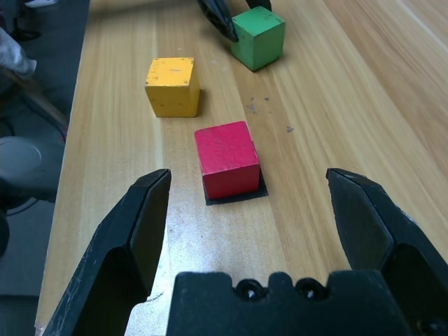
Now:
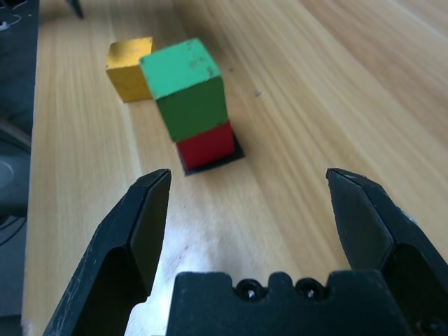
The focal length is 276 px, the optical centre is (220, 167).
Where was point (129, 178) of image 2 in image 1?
hidden
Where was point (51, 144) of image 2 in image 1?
[83, 149]
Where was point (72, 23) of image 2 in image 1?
[118, 26]
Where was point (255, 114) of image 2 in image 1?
[284, 150]
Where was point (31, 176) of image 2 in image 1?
[60, 178]
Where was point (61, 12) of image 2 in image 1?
[110, 13]
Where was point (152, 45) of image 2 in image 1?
[193, 66]
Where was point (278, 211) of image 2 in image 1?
[292, 258]
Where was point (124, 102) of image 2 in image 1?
[157, 116]
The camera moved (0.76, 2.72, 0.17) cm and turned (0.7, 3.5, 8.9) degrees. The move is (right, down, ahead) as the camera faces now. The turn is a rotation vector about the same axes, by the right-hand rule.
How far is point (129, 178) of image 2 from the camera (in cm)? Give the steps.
In image 1: hidden, so can't triangulate
Depth by eye ≈ 21.5 cm
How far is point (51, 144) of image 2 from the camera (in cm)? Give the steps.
In image 1: (83, 149)
Lens distortion: small
With the camera's turn undone = (83, 149) rotated by (-0.7, -3.5, -8.9) degrees = (60, 175)
Shift in y = 175 - 144 = 31 px
Pixels from centre = 175 - 167 = 8 px
Depth = (focal length * move down - pixels from centre * move ahead) / shift = (276 * 2.72 - 8 * 0.17) / 31 = (750.72 - 1.36) / 31 = 749.36 / 31 = 24.2 cm
